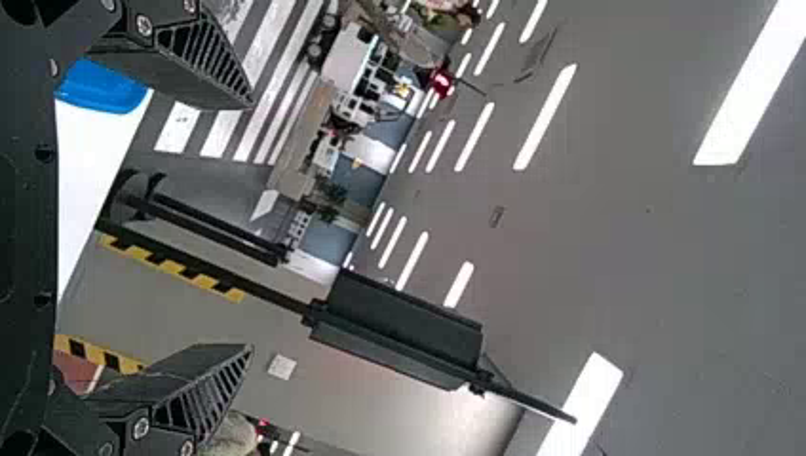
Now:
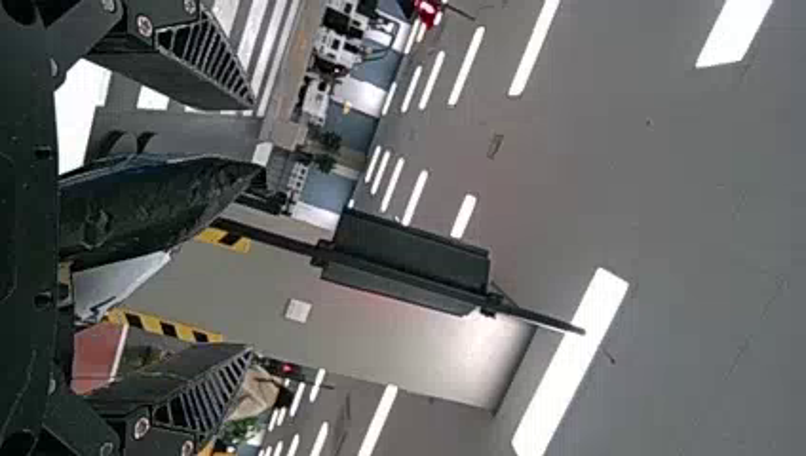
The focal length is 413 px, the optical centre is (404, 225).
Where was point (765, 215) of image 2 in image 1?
[762, 317]
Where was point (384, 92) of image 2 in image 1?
[394, 151]
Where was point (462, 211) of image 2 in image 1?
[459, 277]
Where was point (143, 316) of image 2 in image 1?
[121, 357]
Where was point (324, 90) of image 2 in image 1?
[335, 145]
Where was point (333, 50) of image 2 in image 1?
[349, 109]
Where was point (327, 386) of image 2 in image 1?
[301, 448]
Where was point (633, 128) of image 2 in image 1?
[633, 214]
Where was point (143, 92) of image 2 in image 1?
[162, 137]
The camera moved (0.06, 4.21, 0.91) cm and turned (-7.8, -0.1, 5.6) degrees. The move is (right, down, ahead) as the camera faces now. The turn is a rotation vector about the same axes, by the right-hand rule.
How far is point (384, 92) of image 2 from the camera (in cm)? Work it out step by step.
In image 1: (394, 151)
Lens distortion: small
With the camera's turn undone = (394, 151) rotated by (7.8, 0.1, -5.6) degrees = (384, 93)
Disparity in y = 93 − 92 = 1 px, too small to triangulate
Depth ≈ 830.7 cm
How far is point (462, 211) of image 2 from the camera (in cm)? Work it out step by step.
In image 1: (459, 277)
Lens distortion: small
With the camera's turn undone = (459, 277) rotated by (7.8, 0.1, -5.6) degrees = (461, 215)
Disparity in y = 215 − 211 = 4 px, too small to triangulate
Depth ≈ 437.4 cm
